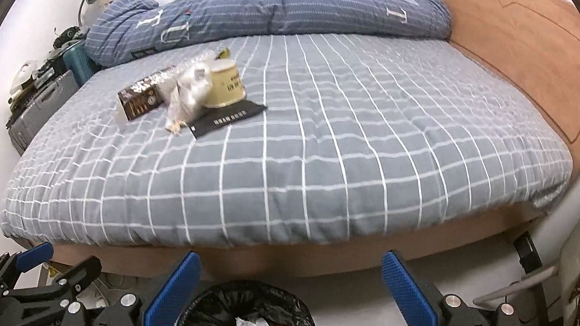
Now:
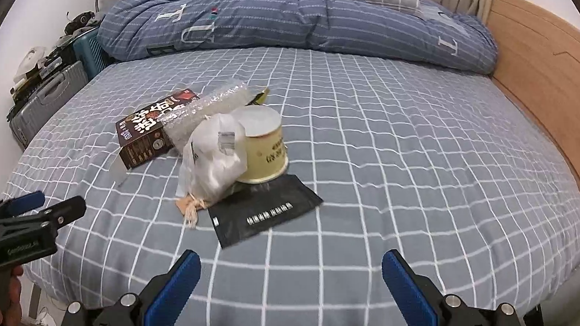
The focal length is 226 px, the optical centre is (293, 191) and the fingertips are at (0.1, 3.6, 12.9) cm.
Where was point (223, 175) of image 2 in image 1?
[197, 93]
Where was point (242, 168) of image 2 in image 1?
[210, 86]
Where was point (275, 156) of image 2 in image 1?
[234, 86]
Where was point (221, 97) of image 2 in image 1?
[196, 60]
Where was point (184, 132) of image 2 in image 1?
[171, 86]
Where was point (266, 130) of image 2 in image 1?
[226, 66]
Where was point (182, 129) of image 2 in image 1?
[170, 83]
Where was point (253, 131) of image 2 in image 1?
[217, 69]
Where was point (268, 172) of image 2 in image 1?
[229, 98]
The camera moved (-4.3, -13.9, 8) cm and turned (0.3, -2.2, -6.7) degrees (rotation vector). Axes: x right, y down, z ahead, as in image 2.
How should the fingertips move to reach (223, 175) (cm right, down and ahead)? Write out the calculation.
In image 1: (197, 93)
Lens distortion: too large to triangulate
Estimated depth ≈ 21.3 cm
Right of the camera ≈ -6.9 cm
Down from the camera ≈ -1.6 cm
Offset = (right, down, depth) - fingertips = (-6.9, -1.6, 21.3) - (0.1, 3.6, 12.9) = (-7.0, -5.2, 8.4) cm
Between the fingers? no
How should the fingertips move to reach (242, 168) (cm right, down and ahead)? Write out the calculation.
In image 1: (210, 86)
Lens distortion: too large to triangulate
Estimated depth ≈ 21.2 cm
Right of the camera = (x - centre x) * depth / focal length = (242 - 293) * 21.2 / 226 = -4.8 cm
Down from the camera = (y - centre y) * depth / focal length = (168 - 191) * 21.2 / 226 = -2.2 cm
Offset = (right, down, depth) - fingertips = (-4.8, -2.2, 21.2) - (0.1, 3.6, 12.9) = (-4.9, -5.8, 8.3) cm
Between the fingers? no
